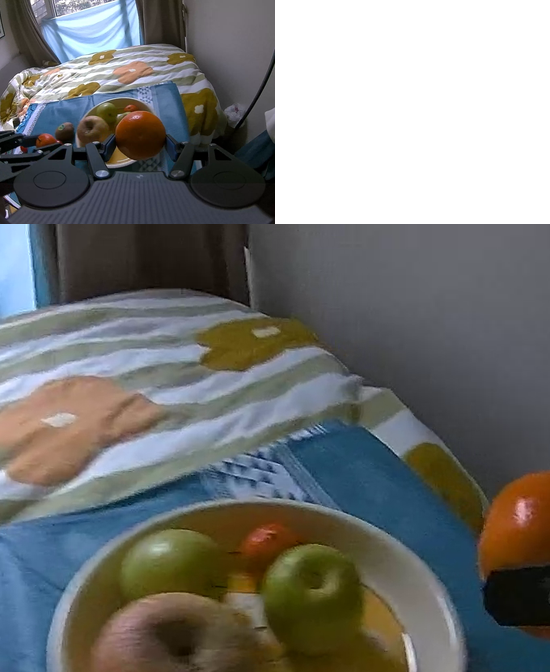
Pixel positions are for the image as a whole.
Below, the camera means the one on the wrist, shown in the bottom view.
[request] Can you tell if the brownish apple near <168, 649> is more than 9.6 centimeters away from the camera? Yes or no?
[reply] yes
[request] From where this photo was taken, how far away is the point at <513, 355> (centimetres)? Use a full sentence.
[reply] Along the camera's viewing axis, the point at <513, 355> is 90.9 centimeters out.
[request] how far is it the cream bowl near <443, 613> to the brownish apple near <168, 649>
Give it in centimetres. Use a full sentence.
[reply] Taking depth into account, the cream bowl near <443, 613> and the brownish apple near <168, 649> are 14.7 centimeters apart.
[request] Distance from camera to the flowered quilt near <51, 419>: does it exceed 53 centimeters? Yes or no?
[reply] yes
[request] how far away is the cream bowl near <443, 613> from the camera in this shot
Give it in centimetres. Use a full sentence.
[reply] Measured from the camera, the cream bowl near <443, 613> is 29.4 centimeters away.
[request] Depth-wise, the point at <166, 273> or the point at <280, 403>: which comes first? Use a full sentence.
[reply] When the point at <166, 273> and the point at <280, 403> are compared by distance to the camera, the closer is the point at <280, 403>.
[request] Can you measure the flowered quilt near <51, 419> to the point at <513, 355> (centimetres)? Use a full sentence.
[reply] Measured in 3D, the distance from the flowered quilt near <51, 419> to the point at <513, 355> is 72.5 centimeters.
